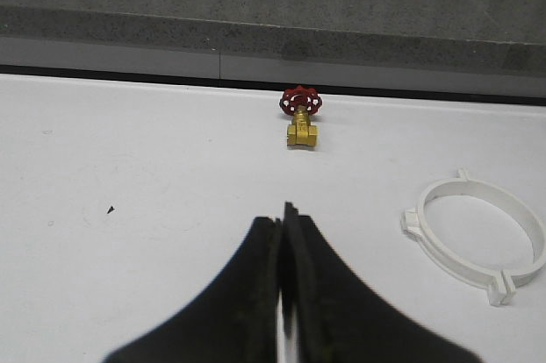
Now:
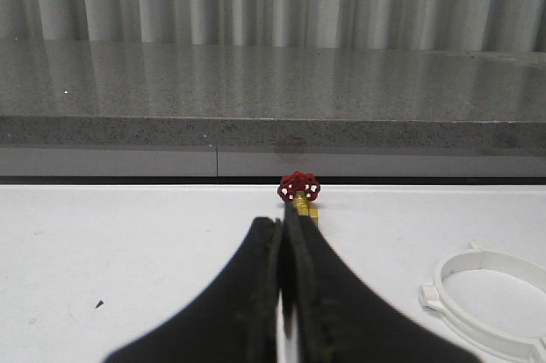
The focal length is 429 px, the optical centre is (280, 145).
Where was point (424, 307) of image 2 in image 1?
[404, 230]
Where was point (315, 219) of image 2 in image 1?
[313, 137]
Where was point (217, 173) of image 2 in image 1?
[219, 75]
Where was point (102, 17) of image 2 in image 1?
out of view
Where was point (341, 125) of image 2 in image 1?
[349, 37]
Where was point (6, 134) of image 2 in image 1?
[3, 24]
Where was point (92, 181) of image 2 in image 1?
[95, 76]
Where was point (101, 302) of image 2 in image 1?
[112, 207]
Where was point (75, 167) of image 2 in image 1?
[76, 61]
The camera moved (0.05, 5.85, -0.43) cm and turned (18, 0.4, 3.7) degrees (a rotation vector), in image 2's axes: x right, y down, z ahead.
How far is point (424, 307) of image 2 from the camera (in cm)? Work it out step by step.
Match in image 1: (404, 230)
Lens distortion: small
With the camera's turn undone = (404, 230) rotated by (-18, -0.4, -3.7) degrees = (426, 375)
Disparity in y = 375 - 307 = 68 px
Pixels from centre = 375 - 145 = 230 px
Depth = (focal length × move down - pixels from centre × move ahead) / disparity = (429 × 5.85 - 230 × (-0.43)) / 68 = (2509.65 - (-98.9)) / 68 = 2608.55 / 68 = 38.4 cm
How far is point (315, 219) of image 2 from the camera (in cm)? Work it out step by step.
Match in image 1: (313, 137)
Lens distortion: small
With the camera's turn undone = (313, 137) rotated by (-18, -0.4, -3.7) degrees = (315, 273)
Disparity in y = 273 - 219 = 54 px
Pixels from centre = 273 - 145 = 128 px
Depth = (focal length × move down - pixels from centre × move ahead) / disparity = (429 × 5.85 - 128 × (-0.43)) / 54 = (2509.65 - (-55.04)) / 54 = 2564.69 / 54 = 47.5 cm
